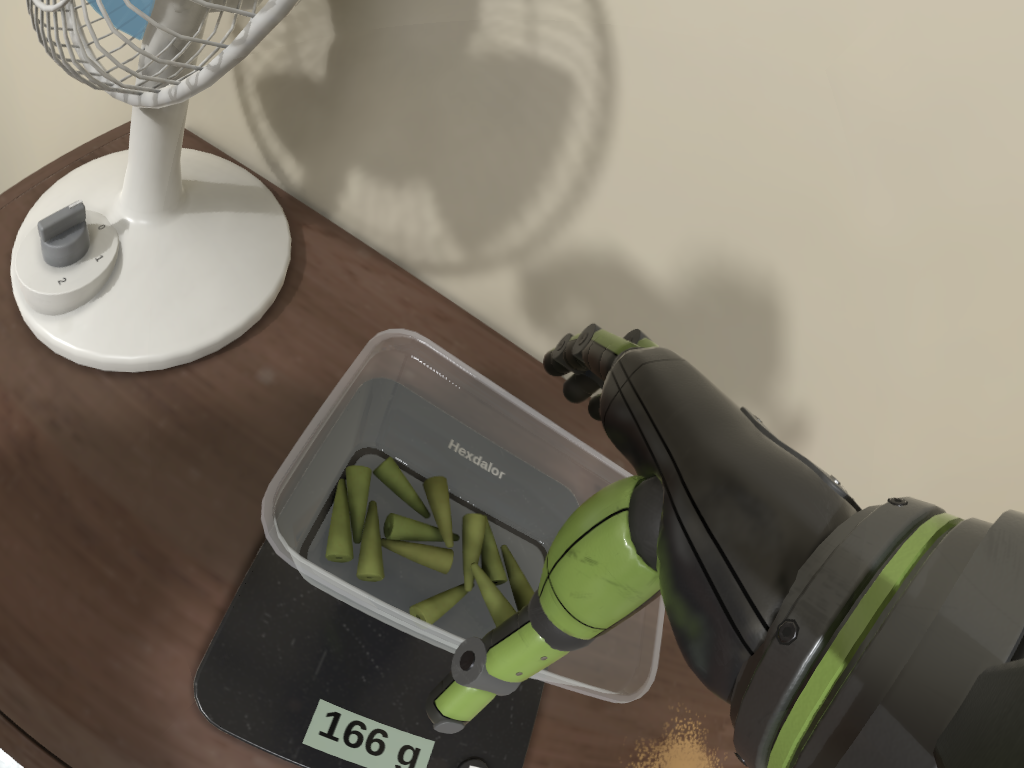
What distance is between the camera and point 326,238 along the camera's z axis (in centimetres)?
33.4

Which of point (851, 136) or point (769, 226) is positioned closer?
point (851, 136)

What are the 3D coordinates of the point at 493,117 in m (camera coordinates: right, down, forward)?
(-0.012, -0.172, 0.266)

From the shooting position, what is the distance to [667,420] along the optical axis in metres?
0.102

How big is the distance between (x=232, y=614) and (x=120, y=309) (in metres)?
0.173

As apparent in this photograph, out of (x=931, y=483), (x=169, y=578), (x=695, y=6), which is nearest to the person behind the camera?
(x=169, y=578)

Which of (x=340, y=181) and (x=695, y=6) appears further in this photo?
(x=340, y=181)

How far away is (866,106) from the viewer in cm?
18.8

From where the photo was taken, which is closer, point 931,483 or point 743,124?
point 743,124

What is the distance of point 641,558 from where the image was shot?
0.091 metres

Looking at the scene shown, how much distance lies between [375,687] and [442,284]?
0.963 ft

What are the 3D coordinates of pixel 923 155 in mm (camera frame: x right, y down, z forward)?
(267, -148, 190)

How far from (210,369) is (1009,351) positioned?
62.3 centimetres

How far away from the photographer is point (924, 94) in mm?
164

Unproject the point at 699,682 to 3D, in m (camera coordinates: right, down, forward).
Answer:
(0.152, 0.242, 0.301)

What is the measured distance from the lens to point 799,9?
0.165m

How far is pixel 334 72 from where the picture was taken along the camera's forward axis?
26.0 centimetres

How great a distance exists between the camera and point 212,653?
0.147 metres

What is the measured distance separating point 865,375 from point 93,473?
0.536m

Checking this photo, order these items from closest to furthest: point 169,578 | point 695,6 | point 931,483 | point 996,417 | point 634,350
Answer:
point 634,350, point 169,578, point 695,6, point 996,417, point 931,483

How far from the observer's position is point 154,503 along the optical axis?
17.8 cm

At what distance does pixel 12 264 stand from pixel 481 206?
32.8 centimetres

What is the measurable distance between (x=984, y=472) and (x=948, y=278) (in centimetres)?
30.4
